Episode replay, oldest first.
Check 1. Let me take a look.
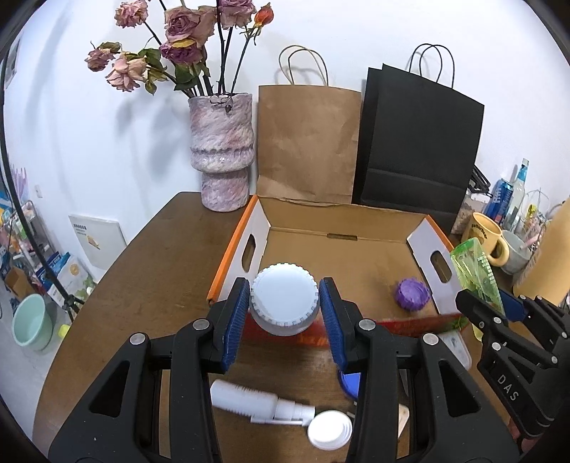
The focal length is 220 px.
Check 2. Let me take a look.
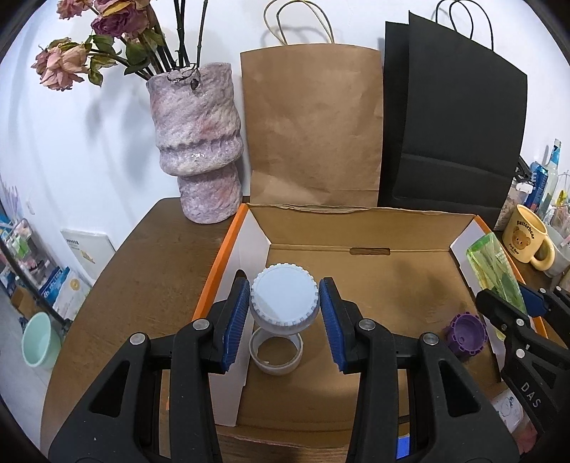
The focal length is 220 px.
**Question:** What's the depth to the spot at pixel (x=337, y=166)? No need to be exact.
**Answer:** 30 cm

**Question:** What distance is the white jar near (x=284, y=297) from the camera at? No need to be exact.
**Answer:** 11 cm

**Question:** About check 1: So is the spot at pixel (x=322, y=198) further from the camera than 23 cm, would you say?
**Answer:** Yes

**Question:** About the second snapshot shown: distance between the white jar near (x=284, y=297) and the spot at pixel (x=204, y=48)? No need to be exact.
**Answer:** 39 cm

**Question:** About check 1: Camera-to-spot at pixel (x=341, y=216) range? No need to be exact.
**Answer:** 37 cm

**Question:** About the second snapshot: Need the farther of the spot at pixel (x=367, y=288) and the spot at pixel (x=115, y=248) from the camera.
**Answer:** The spot at pixel (x=115, y=248)

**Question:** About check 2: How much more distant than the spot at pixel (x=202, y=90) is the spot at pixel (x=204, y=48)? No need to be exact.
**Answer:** 4 cm

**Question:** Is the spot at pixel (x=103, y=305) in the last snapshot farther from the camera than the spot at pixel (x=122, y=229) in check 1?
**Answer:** No

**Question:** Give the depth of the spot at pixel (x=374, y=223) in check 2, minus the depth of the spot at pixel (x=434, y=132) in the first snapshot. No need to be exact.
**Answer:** -6 cm

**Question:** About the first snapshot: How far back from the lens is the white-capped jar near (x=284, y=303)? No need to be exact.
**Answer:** 10 cm

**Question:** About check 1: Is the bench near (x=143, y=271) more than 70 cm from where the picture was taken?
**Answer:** No

